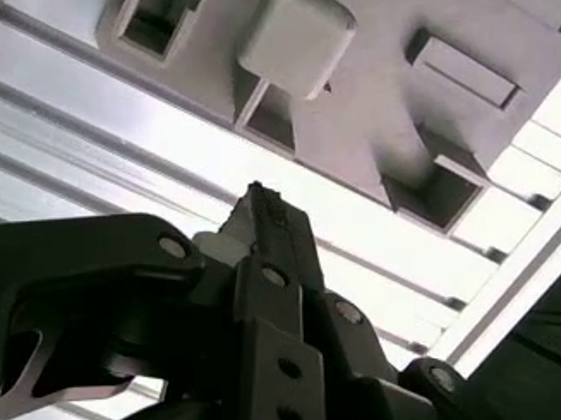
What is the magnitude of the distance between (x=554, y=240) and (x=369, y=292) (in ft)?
0.366

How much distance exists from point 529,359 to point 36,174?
4.261ft

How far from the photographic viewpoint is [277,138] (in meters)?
0.339

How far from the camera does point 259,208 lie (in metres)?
0.152

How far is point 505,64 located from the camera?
358mm

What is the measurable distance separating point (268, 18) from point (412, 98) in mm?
173

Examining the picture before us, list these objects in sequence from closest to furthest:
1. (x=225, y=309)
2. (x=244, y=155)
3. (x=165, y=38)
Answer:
(x=225, y=309), (x=165, y=38), (x=244, y=155)

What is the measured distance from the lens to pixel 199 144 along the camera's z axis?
0.378 metres

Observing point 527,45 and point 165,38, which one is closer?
point 165,38

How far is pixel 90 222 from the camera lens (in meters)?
0.108

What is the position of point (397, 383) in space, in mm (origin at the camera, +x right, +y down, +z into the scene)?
(19, 29, 113)

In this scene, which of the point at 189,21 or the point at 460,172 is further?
the point at 460,172

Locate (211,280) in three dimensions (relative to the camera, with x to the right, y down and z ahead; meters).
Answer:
(-0.012, 0.012, 0.119)

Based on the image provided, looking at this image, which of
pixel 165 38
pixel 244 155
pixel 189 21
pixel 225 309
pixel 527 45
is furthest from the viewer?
pixel 244 155

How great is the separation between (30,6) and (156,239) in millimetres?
275

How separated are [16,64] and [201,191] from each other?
0.120m

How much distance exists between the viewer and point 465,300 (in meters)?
0.431

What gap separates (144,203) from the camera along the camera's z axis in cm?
39.3

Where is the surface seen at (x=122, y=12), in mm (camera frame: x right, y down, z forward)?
(-70, -87, 302)

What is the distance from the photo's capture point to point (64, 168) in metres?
0.381

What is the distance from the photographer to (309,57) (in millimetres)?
213

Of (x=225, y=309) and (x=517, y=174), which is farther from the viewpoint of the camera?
(x=517, y=174)

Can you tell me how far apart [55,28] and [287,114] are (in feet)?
0.416
